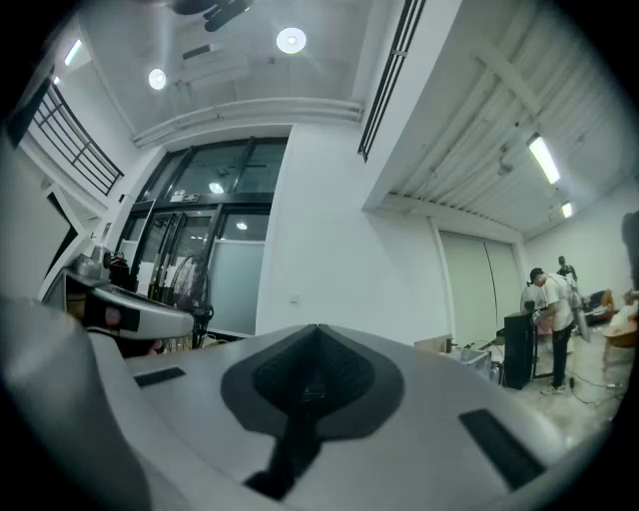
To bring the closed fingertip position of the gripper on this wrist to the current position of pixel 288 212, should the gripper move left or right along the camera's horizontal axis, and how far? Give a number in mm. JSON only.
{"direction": "left", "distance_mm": 385}

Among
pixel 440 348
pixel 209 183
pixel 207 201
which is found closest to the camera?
pixel 440 348

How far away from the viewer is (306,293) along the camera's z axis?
149.5 centimetres

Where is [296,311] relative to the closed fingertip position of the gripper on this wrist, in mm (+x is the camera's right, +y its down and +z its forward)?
(-231, 528, 1321)

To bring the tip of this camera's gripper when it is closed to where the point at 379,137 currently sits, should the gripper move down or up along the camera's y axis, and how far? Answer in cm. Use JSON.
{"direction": "up", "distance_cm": 125.1}

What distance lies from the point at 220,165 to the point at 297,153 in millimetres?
1749

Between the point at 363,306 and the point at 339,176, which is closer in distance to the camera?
the point at 363,306

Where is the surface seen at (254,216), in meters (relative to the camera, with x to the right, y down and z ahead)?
(-1.022, -0.579, 2.193)

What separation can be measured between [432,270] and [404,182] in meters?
1.226

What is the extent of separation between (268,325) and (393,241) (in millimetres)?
1738

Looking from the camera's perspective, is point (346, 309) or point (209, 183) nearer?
point (346, 309)

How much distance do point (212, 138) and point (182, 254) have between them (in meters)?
2.855

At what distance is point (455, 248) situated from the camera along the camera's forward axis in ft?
6.626

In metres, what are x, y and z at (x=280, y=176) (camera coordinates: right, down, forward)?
(-0.570, -1.102, 1.974)

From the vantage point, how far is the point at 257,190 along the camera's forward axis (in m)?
2.397

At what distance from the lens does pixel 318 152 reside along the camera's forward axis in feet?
7.279

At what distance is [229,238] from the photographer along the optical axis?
2.038 metres

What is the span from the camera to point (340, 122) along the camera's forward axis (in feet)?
8.521

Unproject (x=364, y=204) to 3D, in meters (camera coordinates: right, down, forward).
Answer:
(0.563, -0.620, 1.800)

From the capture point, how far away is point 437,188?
1675 millimetres

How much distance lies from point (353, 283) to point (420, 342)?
3.507ft

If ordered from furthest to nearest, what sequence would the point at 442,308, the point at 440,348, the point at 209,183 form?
the point at 209,183
the point at 442,308
the point at 440,348

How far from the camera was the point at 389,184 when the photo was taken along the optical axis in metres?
1.459

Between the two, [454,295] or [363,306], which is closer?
[363,306]

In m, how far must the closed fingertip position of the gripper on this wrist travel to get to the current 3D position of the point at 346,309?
1.492

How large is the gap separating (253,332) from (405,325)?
5.782 ft

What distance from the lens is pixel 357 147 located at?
237.3cm
